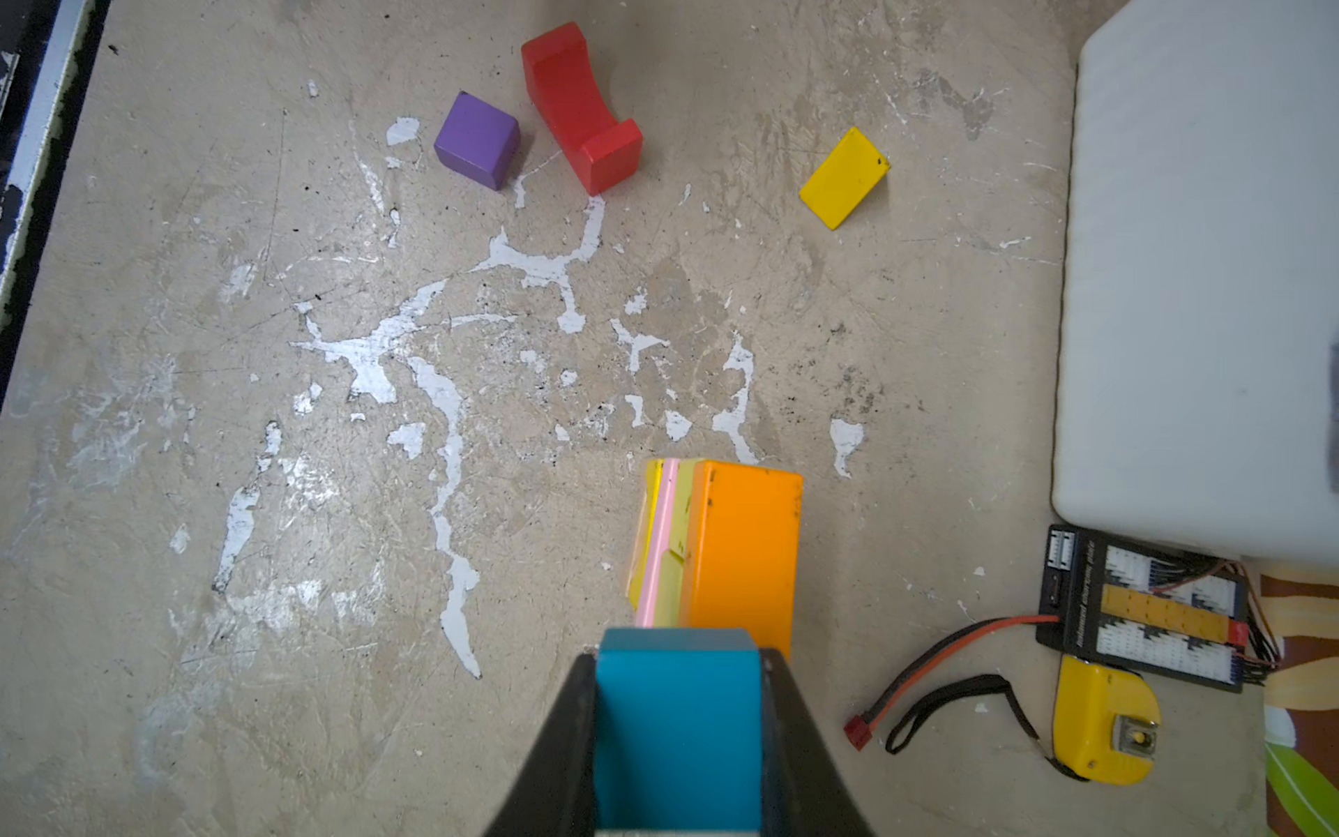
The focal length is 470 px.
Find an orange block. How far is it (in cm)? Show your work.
Location: (746, 501)
Edges: (686, 552), (796, 563)
Apparent size = sqrt((796 - 686)**2 + (563 - 552)**2) = 111 px
Physical size ~ 3.0 cm
Depth = focal length * physical size / apparent size = 470 * 3.0 / 111 = 12.7 cm
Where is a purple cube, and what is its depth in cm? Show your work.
Location: (476, 144)
Edges: (463, 174), (495, 107)
Apparent size = sqrt((495 - 463)**2 + (174 - 107)**2) = 74 px
Physical size ~ 3.4 cm
Depth = focal length * physical size / apparent size = 470 * 3.4 / 74 = 21.6 cm
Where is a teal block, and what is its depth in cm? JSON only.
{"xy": [681, 678], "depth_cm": 8.4}
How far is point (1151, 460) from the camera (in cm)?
23.5
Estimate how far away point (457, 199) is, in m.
0.235
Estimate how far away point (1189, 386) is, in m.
0.225
